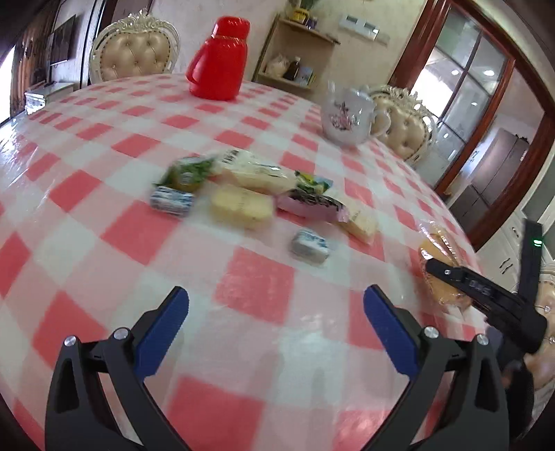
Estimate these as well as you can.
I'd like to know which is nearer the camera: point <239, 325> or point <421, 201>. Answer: point <239, 325>
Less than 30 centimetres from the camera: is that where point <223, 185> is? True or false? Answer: True
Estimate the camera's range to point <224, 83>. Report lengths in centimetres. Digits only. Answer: 42.6
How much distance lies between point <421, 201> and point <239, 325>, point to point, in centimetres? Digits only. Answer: 53.0
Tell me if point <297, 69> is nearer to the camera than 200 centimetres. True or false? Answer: True
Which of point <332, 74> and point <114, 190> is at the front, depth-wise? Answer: point <114, 190>
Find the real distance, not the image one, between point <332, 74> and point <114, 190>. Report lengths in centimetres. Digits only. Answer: 141.8
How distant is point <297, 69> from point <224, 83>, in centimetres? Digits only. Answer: 85.1
